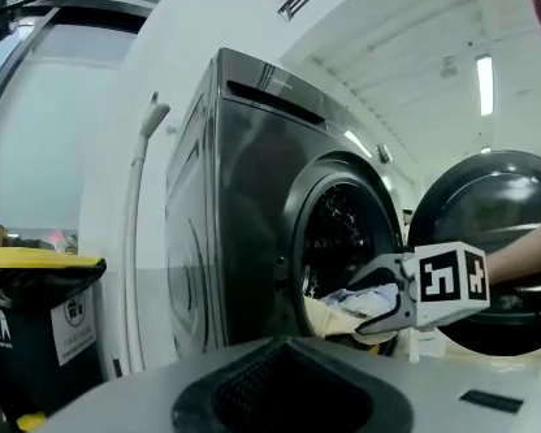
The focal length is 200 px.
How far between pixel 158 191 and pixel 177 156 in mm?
533

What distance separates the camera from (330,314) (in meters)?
0.32

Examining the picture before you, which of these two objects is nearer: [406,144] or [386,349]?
[386,349]

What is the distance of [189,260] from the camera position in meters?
0.30

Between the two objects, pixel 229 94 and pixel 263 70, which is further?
pixel 263 70

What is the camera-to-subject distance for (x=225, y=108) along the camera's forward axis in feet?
0.79

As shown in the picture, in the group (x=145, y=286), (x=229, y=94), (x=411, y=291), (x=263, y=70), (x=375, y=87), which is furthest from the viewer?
(x=375, y=87)

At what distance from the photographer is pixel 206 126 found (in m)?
0.26

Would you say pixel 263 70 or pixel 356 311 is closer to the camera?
pixel 263 70

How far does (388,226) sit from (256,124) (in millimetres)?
439

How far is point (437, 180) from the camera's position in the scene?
1.339 ft

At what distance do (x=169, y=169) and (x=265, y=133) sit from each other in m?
0.42

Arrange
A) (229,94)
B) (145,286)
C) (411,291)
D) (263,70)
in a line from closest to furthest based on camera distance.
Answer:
(411,291)
(229,94)
(263,70)
(145,286)

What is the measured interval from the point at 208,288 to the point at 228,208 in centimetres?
9.5

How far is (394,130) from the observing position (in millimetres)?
3217

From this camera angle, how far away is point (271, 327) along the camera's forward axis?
213 mm

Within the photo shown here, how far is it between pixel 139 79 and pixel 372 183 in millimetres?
1299

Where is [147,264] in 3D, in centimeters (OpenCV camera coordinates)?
(-44.3, 16.3, 63.1)

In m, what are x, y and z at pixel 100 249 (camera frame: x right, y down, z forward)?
(-0.710, 0.117, 0.675)

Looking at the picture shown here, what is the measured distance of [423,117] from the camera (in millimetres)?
2720

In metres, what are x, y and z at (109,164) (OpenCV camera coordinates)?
(-0.733, -0.254, 0.765)

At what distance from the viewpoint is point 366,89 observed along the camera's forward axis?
2.37 metres

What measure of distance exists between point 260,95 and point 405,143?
4564 mm
